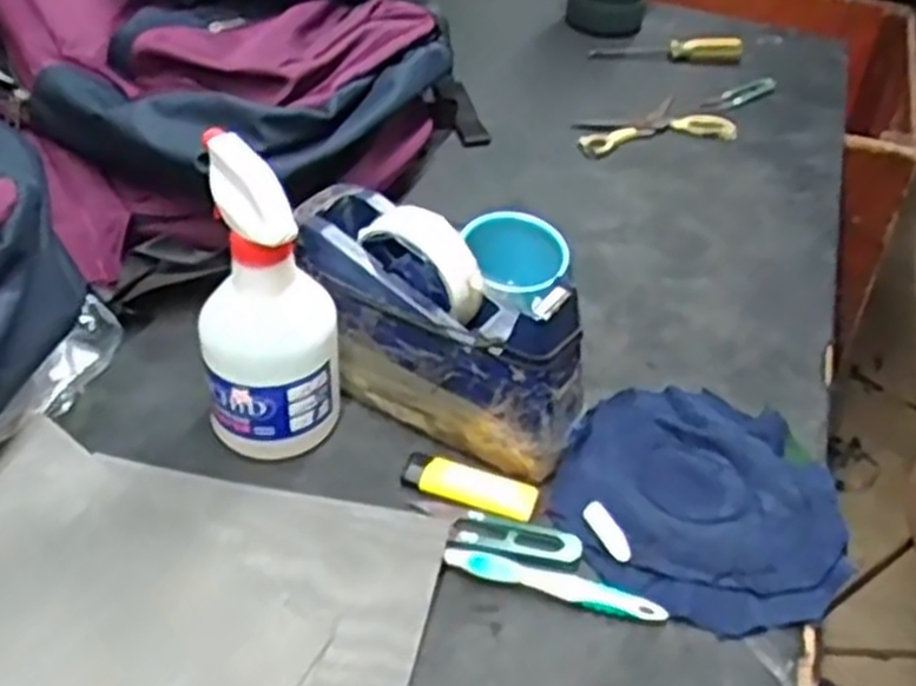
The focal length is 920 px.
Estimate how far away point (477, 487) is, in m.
0.546
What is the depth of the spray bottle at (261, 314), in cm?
53.9
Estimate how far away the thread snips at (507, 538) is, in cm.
52.6
